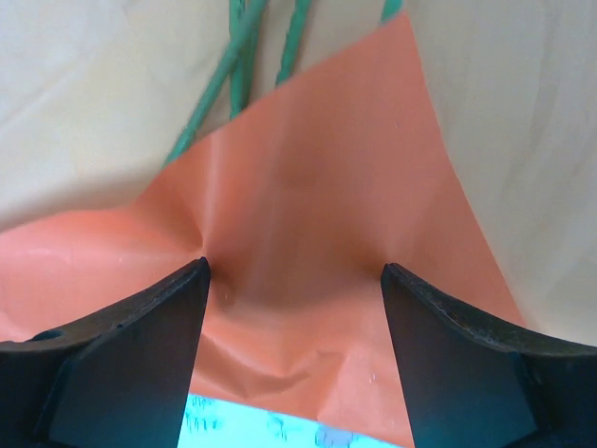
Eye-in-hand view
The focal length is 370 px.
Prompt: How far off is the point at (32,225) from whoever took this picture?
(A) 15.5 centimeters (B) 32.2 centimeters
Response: A

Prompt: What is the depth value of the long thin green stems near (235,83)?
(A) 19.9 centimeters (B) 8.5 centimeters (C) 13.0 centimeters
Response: C

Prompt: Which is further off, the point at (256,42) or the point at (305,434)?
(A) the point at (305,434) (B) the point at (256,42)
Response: A

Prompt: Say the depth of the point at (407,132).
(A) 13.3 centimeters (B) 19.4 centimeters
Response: A

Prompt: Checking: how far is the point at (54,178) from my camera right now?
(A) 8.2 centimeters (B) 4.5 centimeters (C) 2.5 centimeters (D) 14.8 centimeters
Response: D

